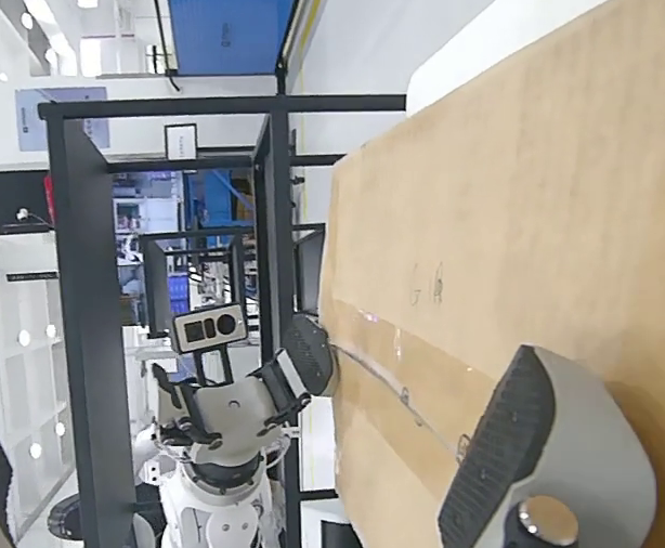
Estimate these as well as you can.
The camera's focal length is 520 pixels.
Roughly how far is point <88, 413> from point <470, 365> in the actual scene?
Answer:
Roughly 70.9cm.
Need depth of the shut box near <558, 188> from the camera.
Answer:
Roughly 12.0cm.
